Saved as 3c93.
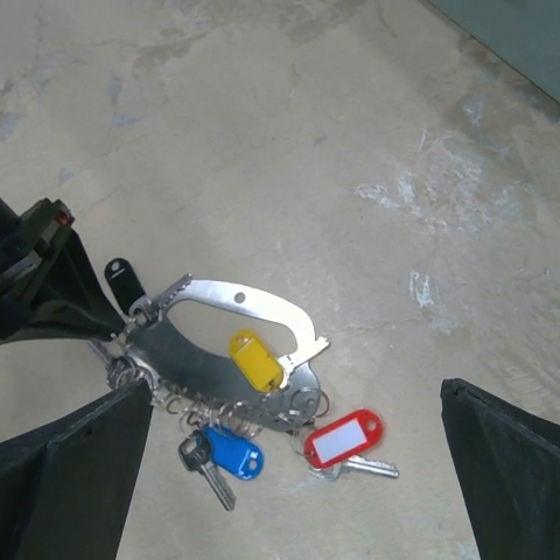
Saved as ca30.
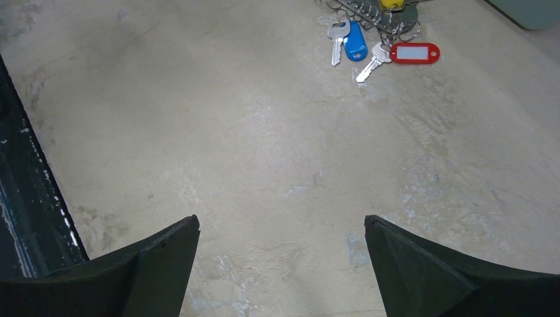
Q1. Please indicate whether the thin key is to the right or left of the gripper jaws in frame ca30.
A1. right

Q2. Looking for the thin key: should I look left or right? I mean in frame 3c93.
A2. left

